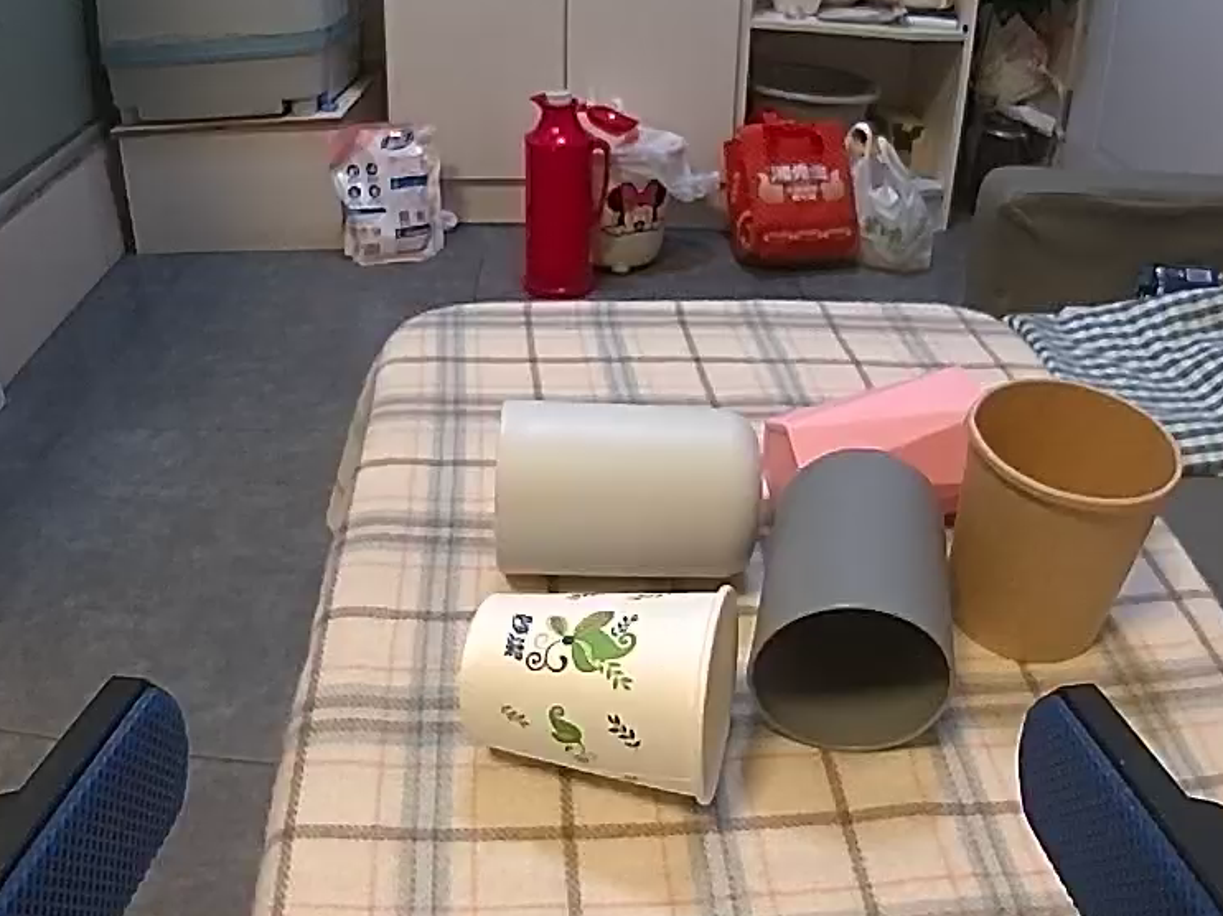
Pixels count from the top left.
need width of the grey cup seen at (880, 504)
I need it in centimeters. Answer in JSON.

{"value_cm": 6.5}

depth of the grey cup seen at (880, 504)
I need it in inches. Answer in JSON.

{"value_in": 14.3}

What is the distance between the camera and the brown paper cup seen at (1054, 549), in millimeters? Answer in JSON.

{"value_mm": 347}

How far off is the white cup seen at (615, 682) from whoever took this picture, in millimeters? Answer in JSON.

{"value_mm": 301}

